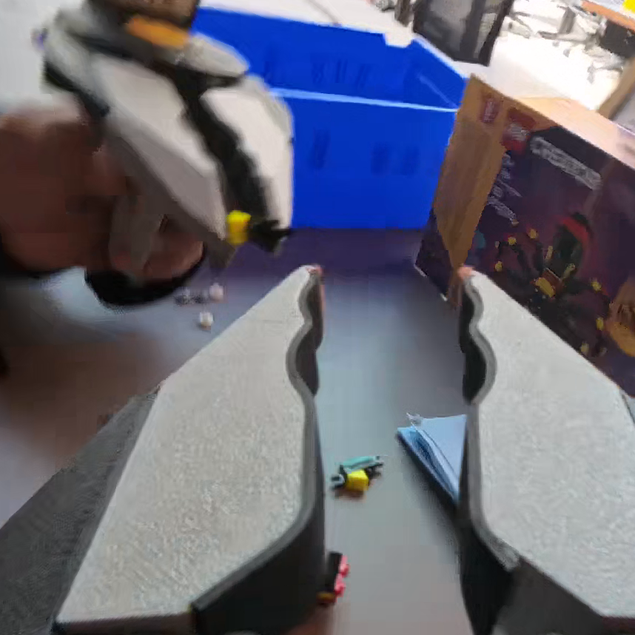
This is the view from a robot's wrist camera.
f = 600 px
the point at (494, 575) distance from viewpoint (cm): 6.8
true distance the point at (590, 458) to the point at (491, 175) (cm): 29.7
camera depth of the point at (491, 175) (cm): 34.7
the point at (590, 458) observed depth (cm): 7.8
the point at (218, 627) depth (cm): 6.5
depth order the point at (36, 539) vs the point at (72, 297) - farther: point at (72, 297)
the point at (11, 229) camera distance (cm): 30.0
